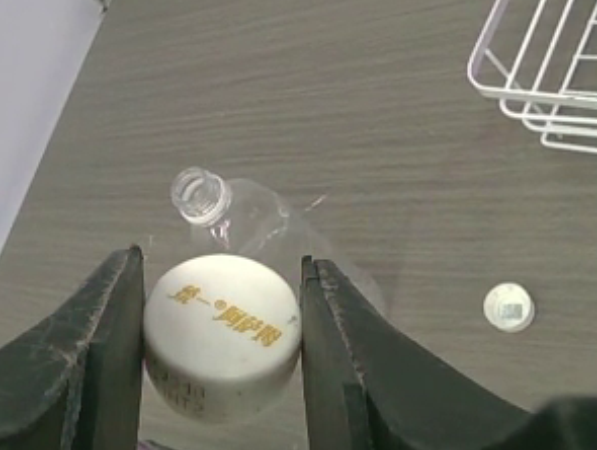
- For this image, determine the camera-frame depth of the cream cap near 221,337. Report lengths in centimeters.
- Approx. 13.4 cm
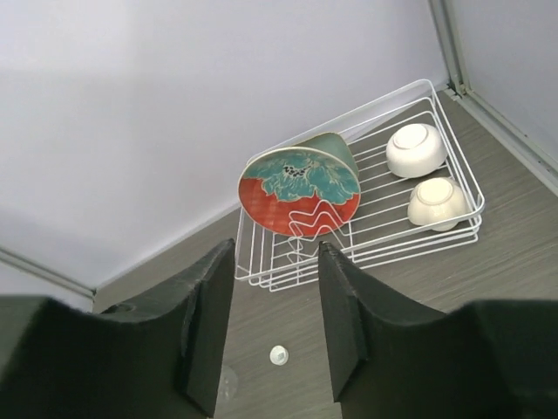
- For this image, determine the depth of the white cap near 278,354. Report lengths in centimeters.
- Approx. 58.1 cm
